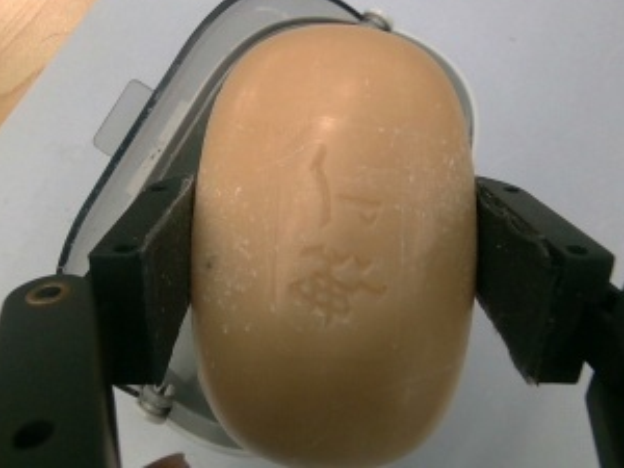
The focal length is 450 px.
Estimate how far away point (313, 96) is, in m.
0.087
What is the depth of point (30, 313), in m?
0.067
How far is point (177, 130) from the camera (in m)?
0.139
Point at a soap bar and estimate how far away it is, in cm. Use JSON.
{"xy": [333, 227], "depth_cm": 8.0}
